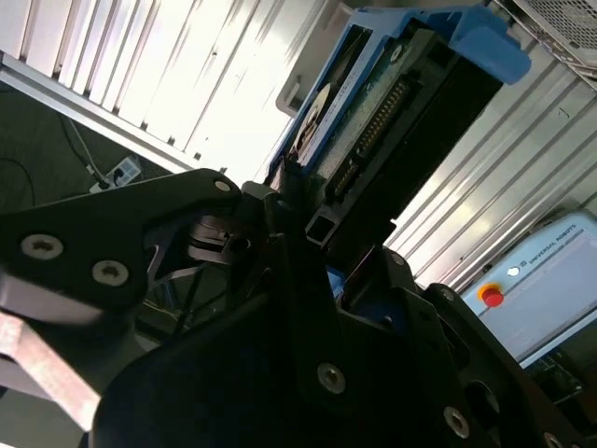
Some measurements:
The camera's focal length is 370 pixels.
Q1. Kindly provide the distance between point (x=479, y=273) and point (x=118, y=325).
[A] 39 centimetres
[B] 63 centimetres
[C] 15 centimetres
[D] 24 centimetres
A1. B

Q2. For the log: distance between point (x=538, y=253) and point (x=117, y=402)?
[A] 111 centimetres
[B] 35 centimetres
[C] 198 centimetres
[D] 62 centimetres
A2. D

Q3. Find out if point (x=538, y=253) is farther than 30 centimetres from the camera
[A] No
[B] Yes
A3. B

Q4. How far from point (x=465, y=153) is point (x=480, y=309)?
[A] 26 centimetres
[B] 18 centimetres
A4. A

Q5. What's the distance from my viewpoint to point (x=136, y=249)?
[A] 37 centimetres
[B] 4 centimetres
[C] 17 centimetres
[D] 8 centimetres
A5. D

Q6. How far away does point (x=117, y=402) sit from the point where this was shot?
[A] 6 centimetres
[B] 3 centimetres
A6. A

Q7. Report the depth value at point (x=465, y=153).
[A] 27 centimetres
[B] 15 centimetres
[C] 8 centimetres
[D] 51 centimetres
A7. D

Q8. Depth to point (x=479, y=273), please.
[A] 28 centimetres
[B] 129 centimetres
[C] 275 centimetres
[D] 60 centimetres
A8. D

